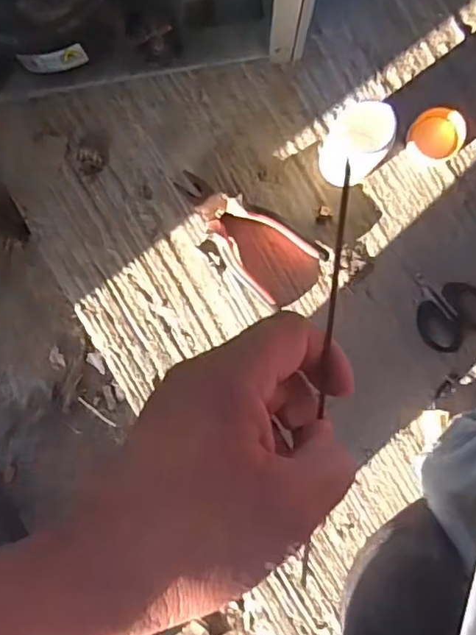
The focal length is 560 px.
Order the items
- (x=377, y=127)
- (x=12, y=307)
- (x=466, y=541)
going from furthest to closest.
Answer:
(x=12, y=307) > (x=466, y=541) > (x=377, y=127)

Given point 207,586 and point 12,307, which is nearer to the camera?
point 207,586

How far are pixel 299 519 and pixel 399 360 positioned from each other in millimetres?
400

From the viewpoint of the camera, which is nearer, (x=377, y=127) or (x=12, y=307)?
(x=377, y=127)

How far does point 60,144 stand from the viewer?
22.52 inches

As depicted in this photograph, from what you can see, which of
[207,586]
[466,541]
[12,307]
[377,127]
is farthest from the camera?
[12,307]

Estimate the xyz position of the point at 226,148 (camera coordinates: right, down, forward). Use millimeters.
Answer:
(-13, -165, 567)

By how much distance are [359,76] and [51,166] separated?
314 millimetres

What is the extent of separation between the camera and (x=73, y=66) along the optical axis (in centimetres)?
49.0

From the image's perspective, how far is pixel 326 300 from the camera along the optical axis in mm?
569

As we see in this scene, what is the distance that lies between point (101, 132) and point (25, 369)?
26.4 centimetres

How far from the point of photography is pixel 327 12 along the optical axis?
0.568m

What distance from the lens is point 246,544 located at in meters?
0.192

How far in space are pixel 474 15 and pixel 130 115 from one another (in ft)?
1.096

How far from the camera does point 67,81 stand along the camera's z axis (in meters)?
0.528

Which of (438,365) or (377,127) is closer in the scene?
(377,127)

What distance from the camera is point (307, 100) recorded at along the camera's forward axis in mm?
570

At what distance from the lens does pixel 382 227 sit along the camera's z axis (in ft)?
1.876

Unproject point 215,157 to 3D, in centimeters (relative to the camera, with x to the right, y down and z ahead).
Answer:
(-2.3, -15.7, 56.8)

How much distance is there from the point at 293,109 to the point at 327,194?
89 millimetres

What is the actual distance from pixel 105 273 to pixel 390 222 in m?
0.287

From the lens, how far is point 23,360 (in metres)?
0.602

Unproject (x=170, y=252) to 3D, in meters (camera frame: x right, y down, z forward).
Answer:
(-0.070, -0.066, 0.574)
